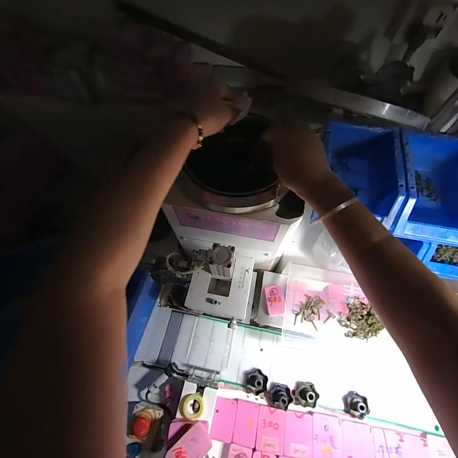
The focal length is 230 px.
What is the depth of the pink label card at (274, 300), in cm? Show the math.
Endpoints: (272, 285), (277, 316)
True span ≈ 7.6 cm
Apparent span = √((277 − 272)² + (316 − 285)²) = 31 px
Distance = focal length × true span / apparent span = 230 × 7.6 / 31 = 56.4 cm
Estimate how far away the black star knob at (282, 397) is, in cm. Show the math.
Endpoints: (281, 383), (281, 409)
True span ≈ 5.3 cm
Apparent span = 409 − 383 = 26 px
Distance = focal length × true span / apparent span = 230 × 5.3 / 26 = 46.9 cm
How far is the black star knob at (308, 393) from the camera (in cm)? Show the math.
Endpoints: (306, 381), (306, 407)
True span ≈ 5.4 cm
Apparent span = 407 − 381 = 26 px
Distance = focal length × true span / apparent span = 230 × 5.4 / 26 = 47.8 cm
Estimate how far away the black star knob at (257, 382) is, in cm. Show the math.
Endpoints: (256, 368), (256, 395)
True span ≈ 5.8 cm
Apparent span = 395 − 368 = 27 px
Distance = focal length × true span / apparent span = 230 × 5.8 / 27 = 49.4 cm
